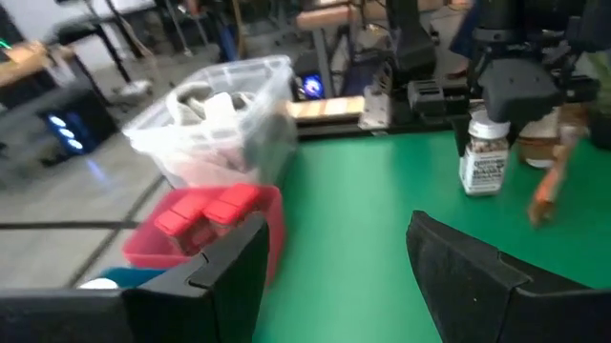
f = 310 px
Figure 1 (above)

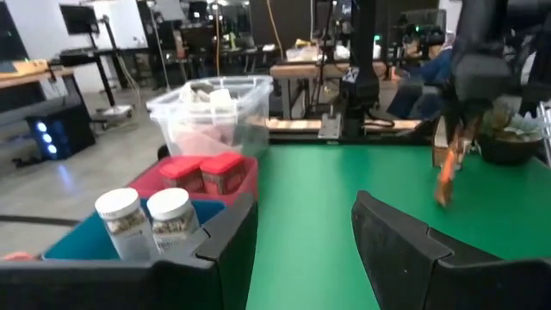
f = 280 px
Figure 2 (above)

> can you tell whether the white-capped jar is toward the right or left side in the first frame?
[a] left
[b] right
[b] right
